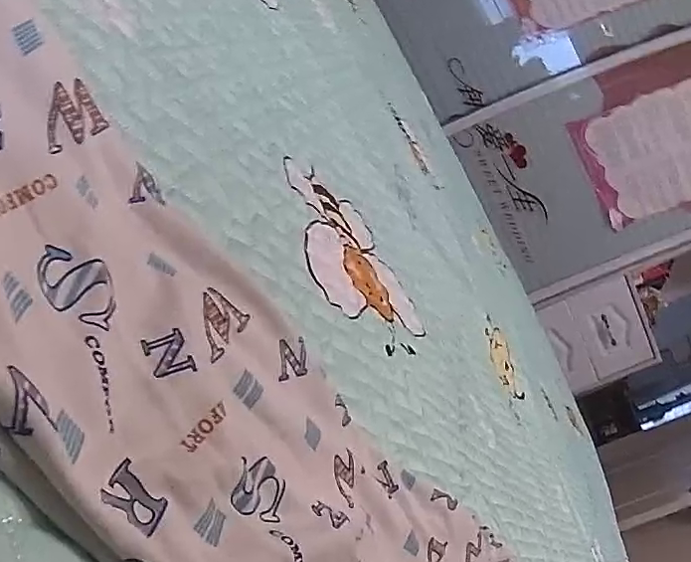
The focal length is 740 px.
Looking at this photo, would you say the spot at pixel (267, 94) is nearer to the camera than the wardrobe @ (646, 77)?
yes

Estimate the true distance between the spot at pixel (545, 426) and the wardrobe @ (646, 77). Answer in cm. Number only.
170.1

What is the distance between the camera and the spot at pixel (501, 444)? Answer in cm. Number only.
68.2

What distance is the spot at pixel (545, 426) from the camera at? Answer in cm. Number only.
103.2

